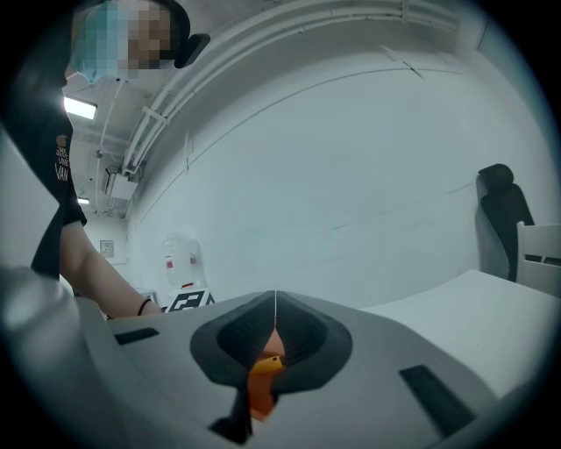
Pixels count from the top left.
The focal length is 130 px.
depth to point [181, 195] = 126.0cm
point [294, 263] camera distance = 73.0cm
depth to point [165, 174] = 154.2cm
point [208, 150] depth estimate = 113.1cm
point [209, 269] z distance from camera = 100.6cm
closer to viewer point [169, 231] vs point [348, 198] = point [348, 198]
